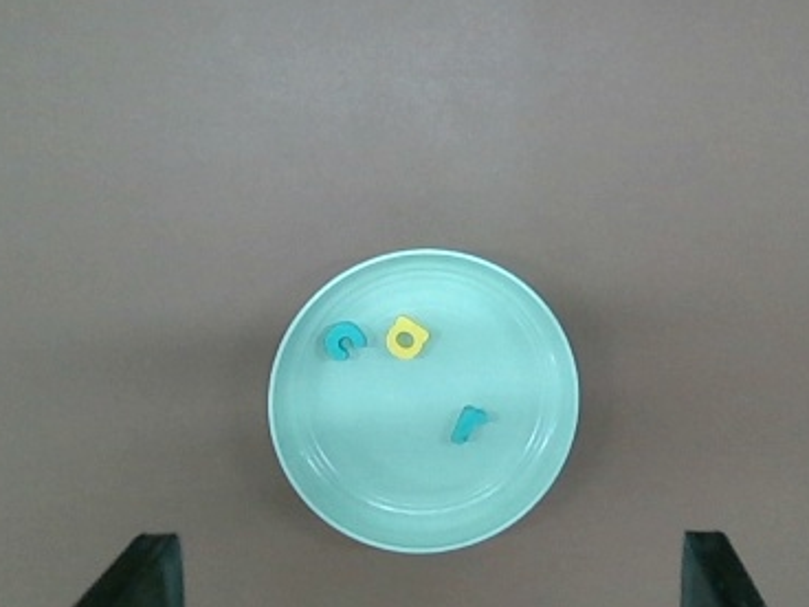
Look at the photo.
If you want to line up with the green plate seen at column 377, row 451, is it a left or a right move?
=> I'd say left.
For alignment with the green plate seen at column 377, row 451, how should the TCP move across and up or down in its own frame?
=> It's 64 mm left and 119 mm down.
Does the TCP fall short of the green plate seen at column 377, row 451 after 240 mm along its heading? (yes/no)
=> yes
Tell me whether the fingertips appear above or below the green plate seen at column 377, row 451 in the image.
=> In the image, the fingertips are below the green plate seen at column 377, row 451.
